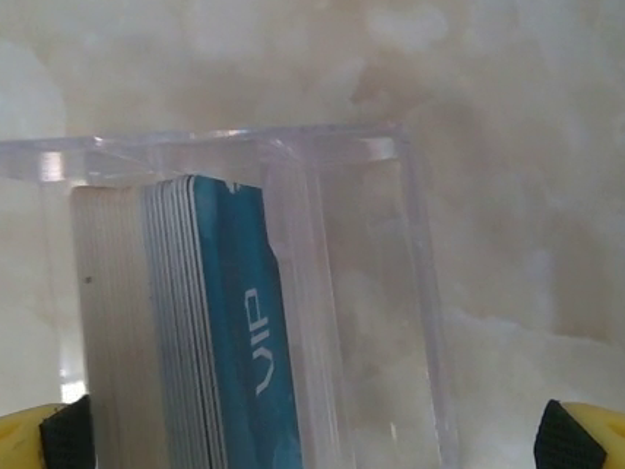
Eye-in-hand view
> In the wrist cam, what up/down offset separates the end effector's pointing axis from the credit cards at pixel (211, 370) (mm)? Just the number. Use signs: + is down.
-7
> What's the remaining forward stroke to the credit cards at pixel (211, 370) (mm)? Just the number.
7
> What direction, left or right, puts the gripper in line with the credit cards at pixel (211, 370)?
left
